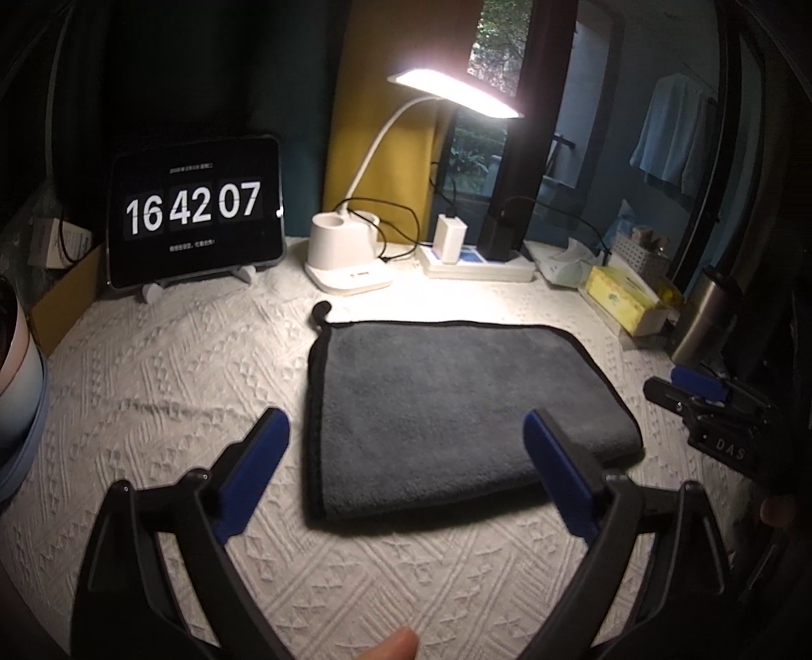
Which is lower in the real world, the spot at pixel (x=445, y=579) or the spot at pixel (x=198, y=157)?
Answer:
spot at pixel (x=445, y=579)
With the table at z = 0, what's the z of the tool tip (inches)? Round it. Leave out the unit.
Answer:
4
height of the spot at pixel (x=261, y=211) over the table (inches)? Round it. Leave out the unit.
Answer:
3
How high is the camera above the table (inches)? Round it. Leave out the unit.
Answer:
8
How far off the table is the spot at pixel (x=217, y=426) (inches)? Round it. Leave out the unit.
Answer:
0
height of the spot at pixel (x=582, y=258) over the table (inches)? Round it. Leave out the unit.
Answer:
2
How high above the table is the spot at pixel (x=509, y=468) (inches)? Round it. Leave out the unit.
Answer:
1
